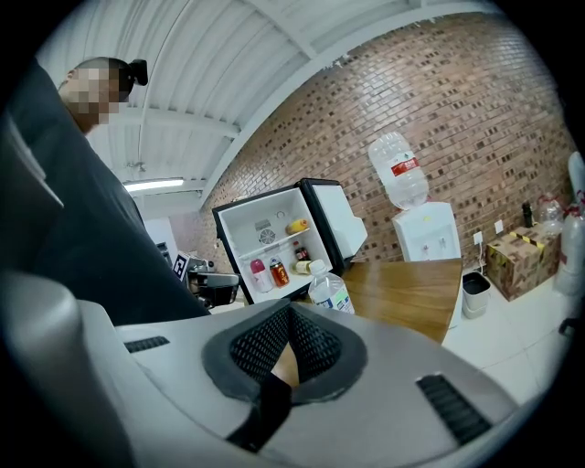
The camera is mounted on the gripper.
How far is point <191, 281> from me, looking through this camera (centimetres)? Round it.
Looks like 28cm.
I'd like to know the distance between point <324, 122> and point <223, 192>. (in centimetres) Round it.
It comes to 204cm.
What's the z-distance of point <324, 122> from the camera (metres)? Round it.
Estimated at 1.13m.
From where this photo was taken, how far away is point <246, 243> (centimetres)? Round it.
Estimated at 73cm.
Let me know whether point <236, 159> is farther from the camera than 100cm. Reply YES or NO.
YES
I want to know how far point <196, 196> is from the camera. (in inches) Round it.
It's 119in away.
